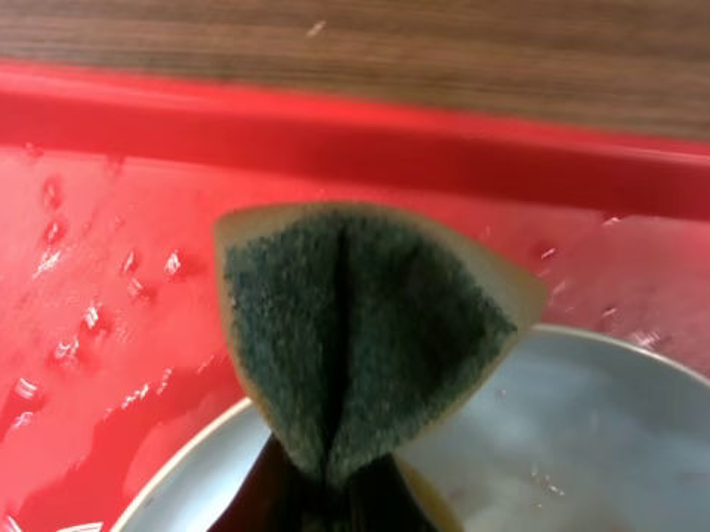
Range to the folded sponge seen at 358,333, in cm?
around 7.9 centimetres
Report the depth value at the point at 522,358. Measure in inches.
around 4.5 inches
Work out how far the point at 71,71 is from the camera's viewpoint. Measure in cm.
around 9.7 centimetres
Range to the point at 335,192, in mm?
around 115 millimetres
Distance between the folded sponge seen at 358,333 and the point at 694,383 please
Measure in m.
around 0.093 metres
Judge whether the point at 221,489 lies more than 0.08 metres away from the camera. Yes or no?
yes
